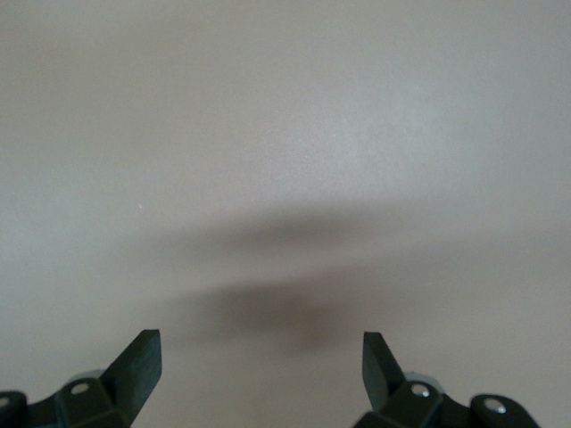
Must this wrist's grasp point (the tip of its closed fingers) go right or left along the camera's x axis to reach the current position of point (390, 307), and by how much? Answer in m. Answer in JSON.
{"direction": "right", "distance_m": 0.094}

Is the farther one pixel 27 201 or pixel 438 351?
pixel 27 201

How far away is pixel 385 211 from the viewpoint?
0.272m

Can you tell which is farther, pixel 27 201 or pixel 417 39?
pixel 27 201

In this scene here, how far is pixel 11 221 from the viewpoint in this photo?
1.006 feet

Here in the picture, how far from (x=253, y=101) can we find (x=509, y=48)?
7.69 inches

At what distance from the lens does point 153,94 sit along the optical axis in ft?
0.930

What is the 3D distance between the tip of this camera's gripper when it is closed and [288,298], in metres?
0.123

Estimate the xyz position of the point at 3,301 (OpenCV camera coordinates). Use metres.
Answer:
(-0.262, 0.080, 0.314)

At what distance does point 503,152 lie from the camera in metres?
0.259

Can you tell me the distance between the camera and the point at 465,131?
0.855ft

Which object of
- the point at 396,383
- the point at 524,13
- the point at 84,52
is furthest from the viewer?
the point at 84,52

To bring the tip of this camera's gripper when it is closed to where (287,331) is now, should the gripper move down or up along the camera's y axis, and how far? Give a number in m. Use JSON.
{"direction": "down", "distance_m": 0.037}

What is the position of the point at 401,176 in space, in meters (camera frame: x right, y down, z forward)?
(0.089, -0.031, 0.268)

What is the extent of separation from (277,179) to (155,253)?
0.403ft

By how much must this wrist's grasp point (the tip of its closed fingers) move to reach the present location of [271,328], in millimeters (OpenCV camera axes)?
(-3, 35, 126)

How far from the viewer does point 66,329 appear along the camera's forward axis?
12.20 inches

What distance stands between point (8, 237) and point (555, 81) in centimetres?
46.7

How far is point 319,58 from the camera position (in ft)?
0.877

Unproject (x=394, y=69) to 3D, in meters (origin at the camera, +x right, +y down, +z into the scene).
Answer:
(0.082, -0.112, 0.262)

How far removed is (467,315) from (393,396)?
0.667ft

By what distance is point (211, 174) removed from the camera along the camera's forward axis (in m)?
0.284

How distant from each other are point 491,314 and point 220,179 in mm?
241

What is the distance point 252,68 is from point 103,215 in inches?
6.96

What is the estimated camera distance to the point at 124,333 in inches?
11.97

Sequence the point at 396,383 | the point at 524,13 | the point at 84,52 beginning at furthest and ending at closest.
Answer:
1. the point at 84,52
2. the point at 524,13
3. the point at 396,383
